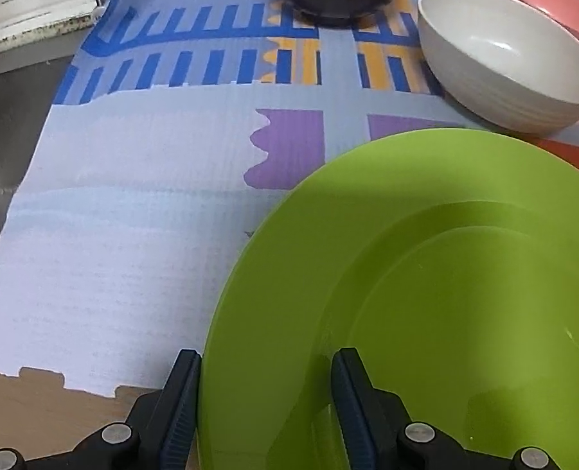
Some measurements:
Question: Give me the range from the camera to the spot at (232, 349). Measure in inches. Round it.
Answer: 4 in

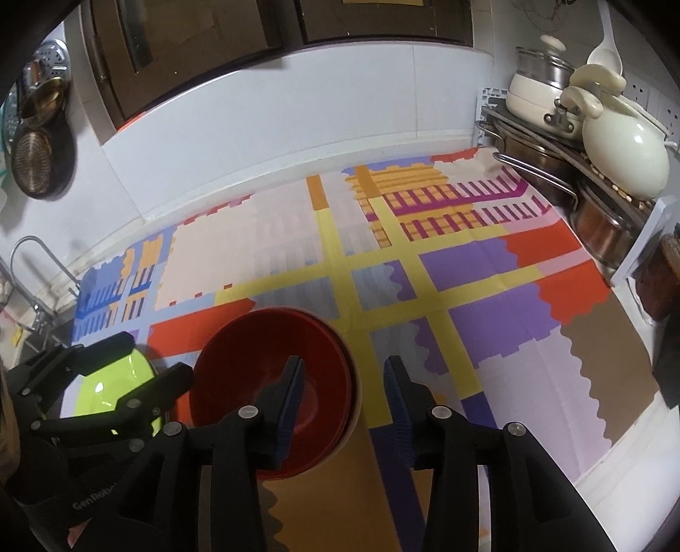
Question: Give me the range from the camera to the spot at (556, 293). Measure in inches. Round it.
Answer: 10 in

